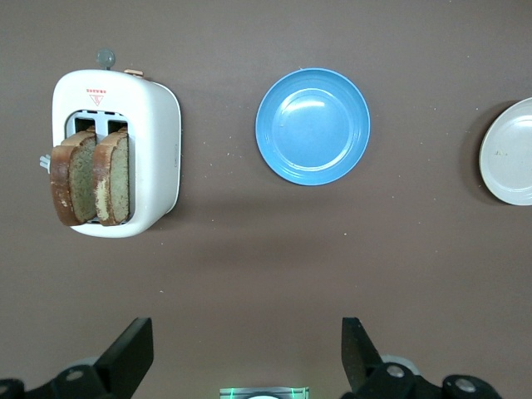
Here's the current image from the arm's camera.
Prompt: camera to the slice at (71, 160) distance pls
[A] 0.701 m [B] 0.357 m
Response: B

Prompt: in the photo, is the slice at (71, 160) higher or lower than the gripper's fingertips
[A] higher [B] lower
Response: A

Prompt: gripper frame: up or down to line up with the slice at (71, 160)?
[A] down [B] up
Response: B

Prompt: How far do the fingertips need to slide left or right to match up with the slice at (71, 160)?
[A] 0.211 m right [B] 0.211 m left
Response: B

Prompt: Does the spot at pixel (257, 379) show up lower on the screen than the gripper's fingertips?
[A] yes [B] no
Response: A

